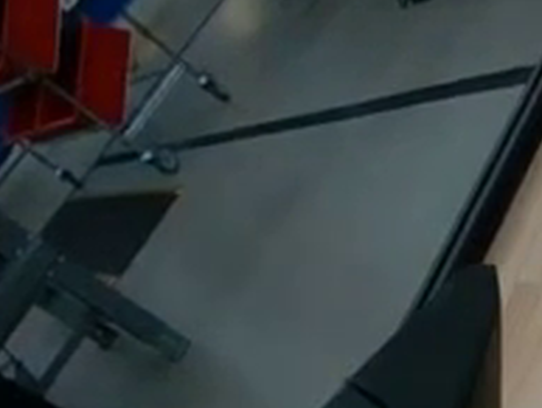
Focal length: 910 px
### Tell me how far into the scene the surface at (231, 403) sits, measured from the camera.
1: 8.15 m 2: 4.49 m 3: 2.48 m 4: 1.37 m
3: 2.48 m

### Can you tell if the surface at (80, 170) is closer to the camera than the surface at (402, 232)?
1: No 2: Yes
1: No

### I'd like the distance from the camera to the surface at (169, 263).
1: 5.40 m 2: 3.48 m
2: 3.48 m

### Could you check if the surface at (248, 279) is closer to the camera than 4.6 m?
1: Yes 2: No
1: Yes

